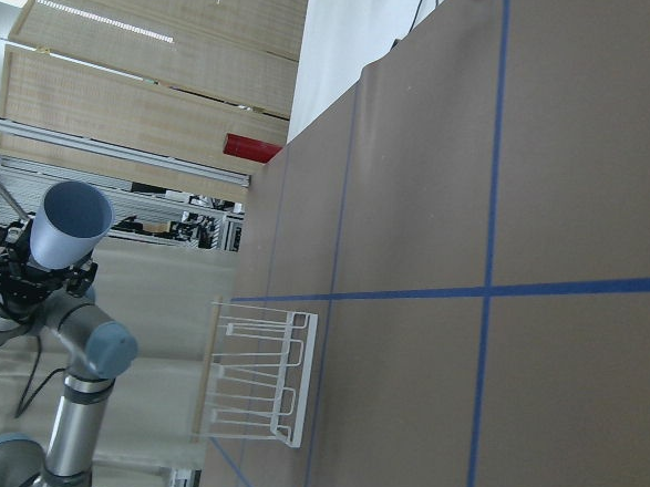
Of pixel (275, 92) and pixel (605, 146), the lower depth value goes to pixel (605, 146).
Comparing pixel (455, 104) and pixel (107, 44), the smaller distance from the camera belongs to pixel (455, 104).
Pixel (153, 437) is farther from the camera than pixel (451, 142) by 1.2 meters.
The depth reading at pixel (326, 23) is 1.4 meters.
